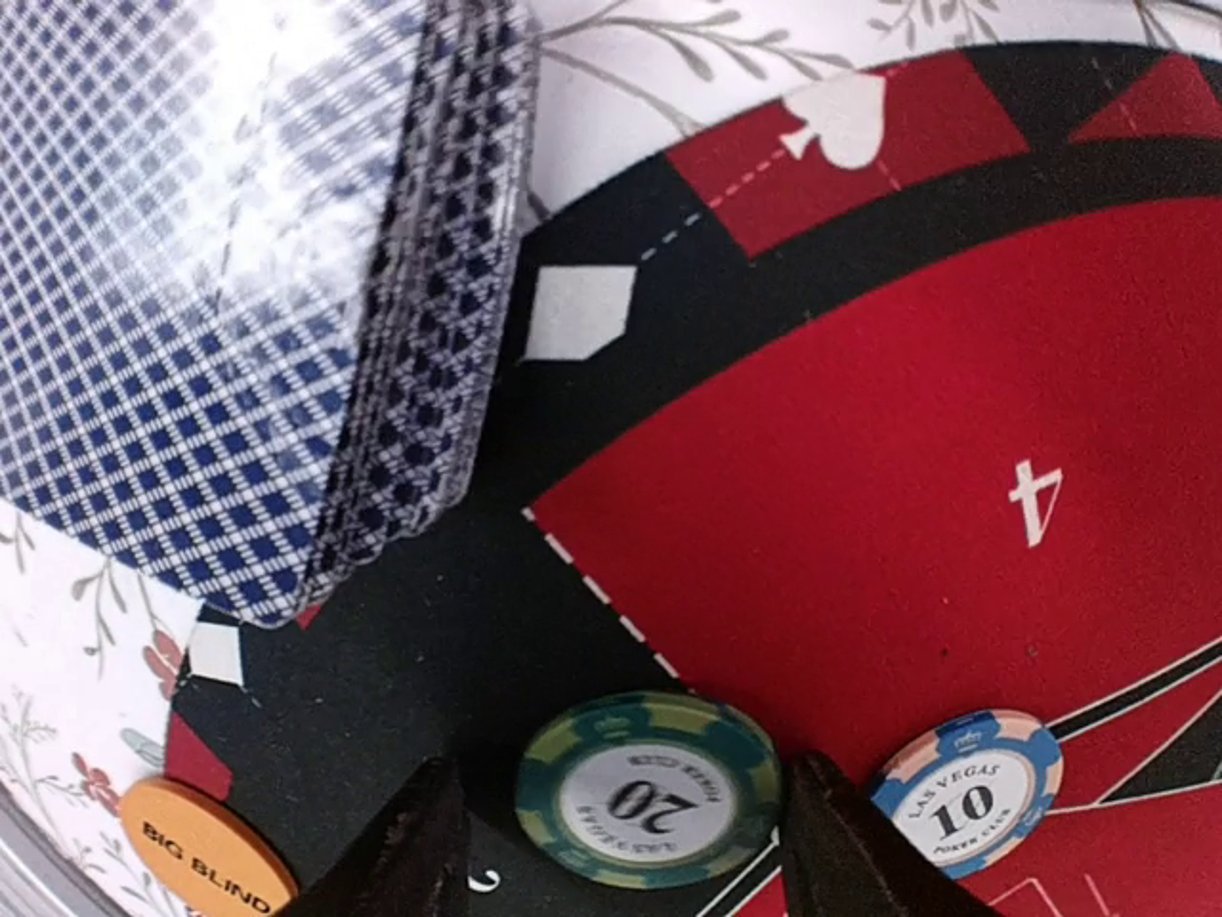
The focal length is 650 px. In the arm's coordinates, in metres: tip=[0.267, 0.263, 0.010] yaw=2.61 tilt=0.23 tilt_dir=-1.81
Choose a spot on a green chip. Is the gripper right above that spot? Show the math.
Green chip: pixel (650, 788)
Where the gripper would land: (623, 786)
Offset right in the image: about 0.005 m
Offset up in the image: about 0.004 m
Image right, in the arm's axes = (cos(yaw), sin(yaw)) = (cos(2.61), sin(2.61)) = (-0.862, 0.507)
Image up, in the arm's axes = (-sin(yaw), cos(yaw)) = (-0.507, -0.862)
Move = offset right * image right + offset up * image up = 0.005 * (-0.862, 0.507) + 0.004 * (-0.507, -0.862) = (-0.006, -0.001) m
New position = tip + move = (0.267, 0.263) + (-0.006, -0.001) = (0.261, 0.262) m
Length of the move = sqrt((-0.006)^2 + (-0.001)^2) = 0.006 m
Lined up (within 0.02 m)? 0.006 < 0.02, so yes
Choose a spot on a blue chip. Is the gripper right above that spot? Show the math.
Blue chip: pixel (972, 780)
Where the gripper would land: (623, 786)
Offset right in the image: about 0.058 m
Offset up in the image: about -0.003 m
Image right, in the arm's axes = (cos(yaw), sin(yaw)) = (cos(2.61), sin(2.61)) = (-0.862, 0.507)
Image up, in the arm's axes = (-sin(yaw), cos(yaw)) = (-0.507, -0.862)
Move = offset right * image right + offset up * image up = 0.058 * (-0.862, 0.507) + (-0.003) * (-0.507, -0.862) = (-0.048, 0.032) m
New position = tip + move = (0.267, 0.263) + (-0.048, 0.032) = (0.219, 0.295) m
Length of the move = sqrt((-0.048)^2 + 0.032^2) = 0.058 m
Lined up (within 0.02 m)? 0.058 >= 0.02, so no
